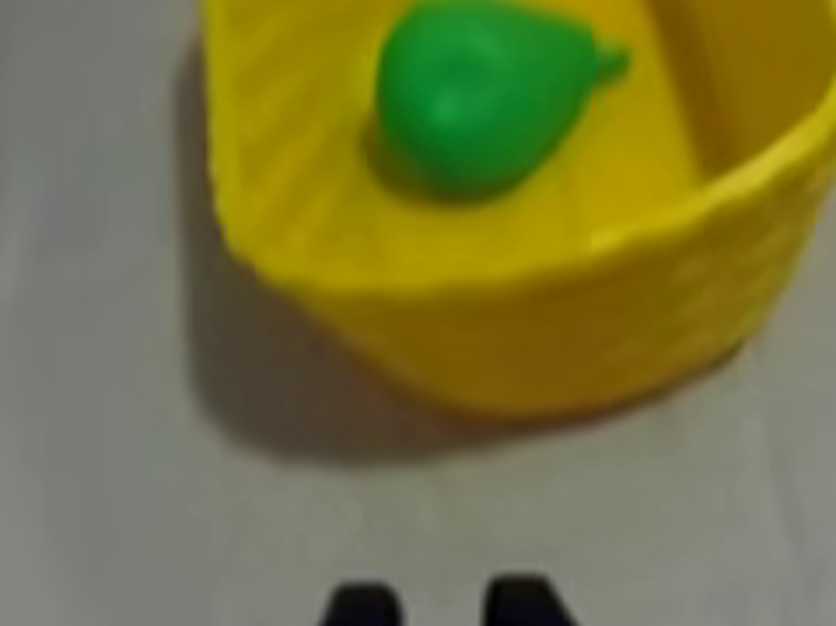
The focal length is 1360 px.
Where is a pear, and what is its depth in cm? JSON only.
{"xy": [491, 68], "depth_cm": 46.2}
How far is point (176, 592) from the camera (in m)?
0.452
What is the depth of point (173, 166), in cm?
54.7
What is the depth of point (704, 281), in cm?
37.8
